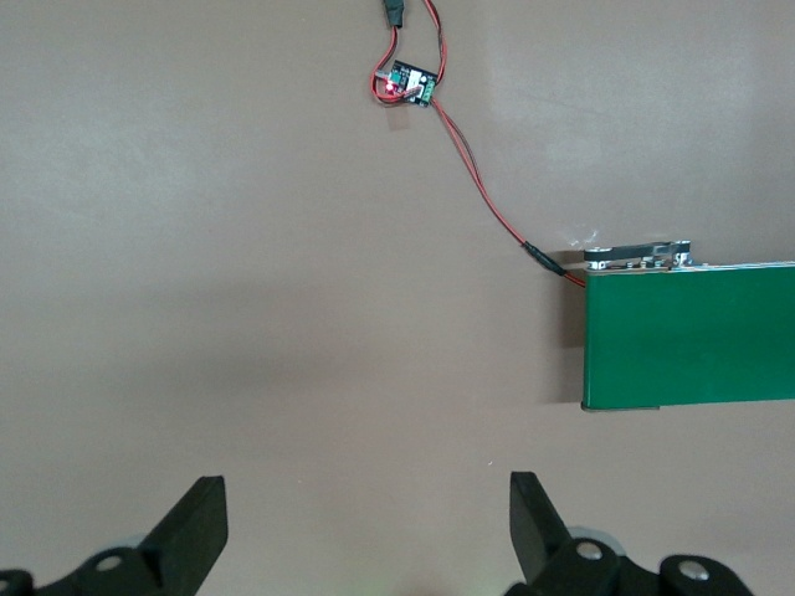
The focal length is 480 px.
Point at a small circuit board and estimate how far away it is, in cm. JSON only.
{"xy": [406, 77], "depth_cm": 51.2}
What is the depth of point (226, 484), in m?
0.630
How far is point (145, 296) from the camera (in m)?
0.578
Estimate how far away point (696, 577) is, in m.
0.092
